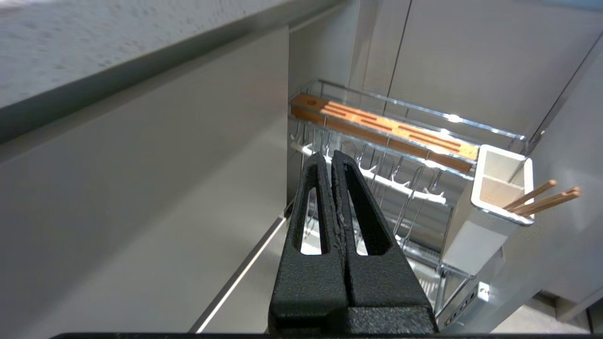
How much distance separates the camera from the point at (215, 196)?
36cm
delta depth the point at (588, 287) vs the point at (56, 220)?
56cm
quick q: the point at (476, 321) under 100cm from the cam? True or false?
true
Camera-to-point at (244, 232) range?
46cm
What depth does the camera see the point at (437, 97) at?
66cm
